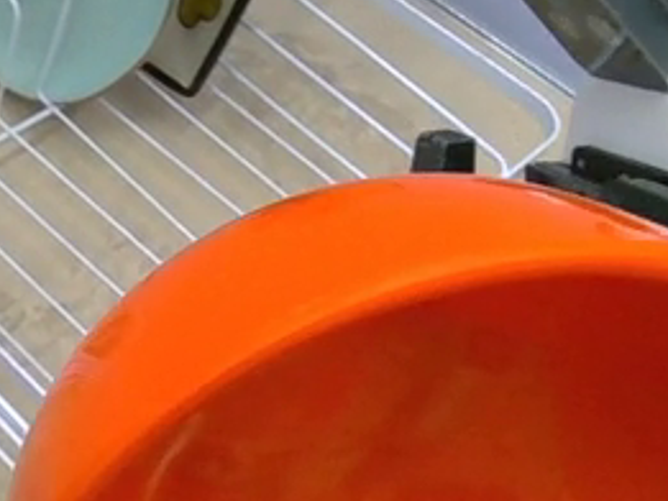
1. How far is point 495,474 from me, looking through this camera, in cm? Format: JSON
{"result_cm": 18.2}
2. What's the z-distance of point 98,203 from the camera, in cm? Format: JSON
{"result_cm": 59.6}
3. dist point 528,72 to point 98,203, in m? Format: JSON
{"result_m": 0.334}
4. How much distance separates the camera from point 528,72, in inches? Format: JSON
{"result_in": 31.5}
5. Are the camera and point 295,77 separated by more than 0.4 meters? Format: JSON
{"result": true}
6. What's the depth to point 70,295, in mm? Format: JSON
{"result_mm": 552}
